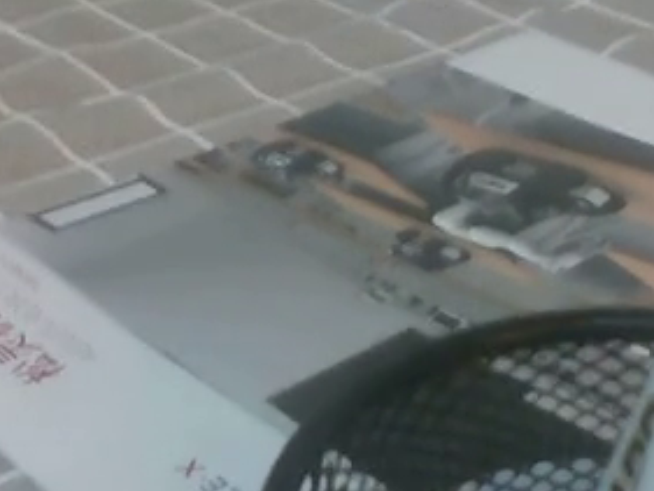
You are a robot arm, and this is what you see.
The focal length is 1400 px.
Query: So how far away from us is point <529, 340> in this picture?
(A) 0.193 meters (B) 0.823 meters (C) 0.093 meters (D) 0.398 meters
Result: A
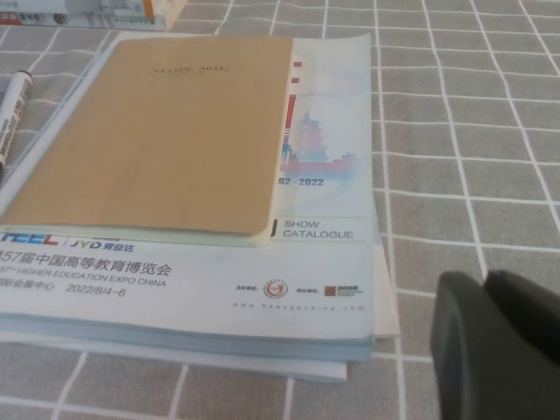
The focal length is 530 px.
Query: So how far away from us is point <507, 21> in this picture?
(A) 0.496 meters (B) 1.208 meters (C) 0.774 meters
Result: A
